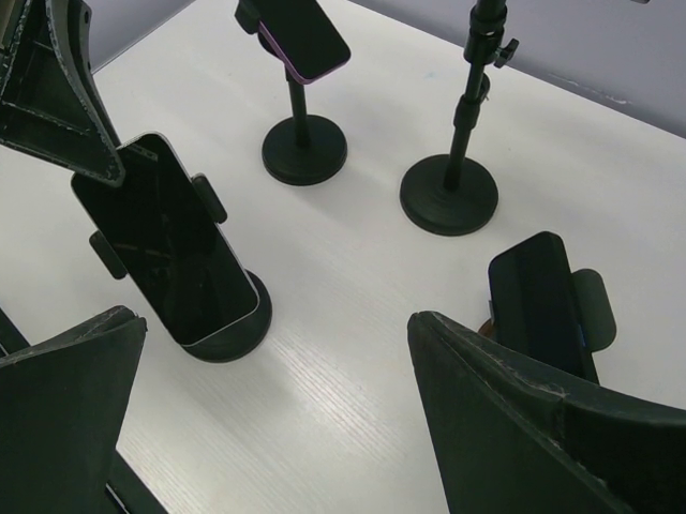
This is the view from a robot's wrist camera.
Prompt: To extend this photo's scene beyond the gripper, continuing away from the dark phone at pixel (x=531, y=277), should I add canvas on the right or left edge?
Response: Left.

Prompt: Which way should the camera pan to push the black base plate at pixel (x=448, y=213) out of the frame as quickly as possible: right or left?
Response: Left.

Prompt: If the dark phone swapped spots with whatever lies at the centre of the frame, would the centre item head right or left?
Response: Right.

